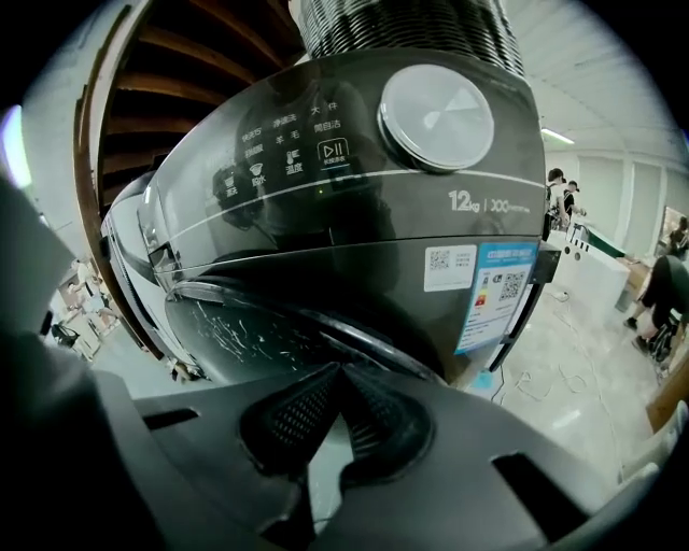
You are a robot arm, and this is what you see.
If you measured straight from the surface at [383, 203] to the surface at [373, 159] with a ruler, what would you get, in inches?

Straight line: 1.0 in.

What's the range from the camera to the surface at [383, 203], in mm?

Looks like 90 mm.

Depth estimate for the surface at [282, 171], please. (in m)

Approximately 0.089 m.

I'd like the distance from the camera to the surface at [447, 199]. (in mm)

81 mm or so.

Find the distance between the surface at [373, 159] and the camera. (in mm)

Depth: 79 mm.

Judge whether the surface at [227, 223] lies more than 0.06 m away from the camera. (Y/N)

Y

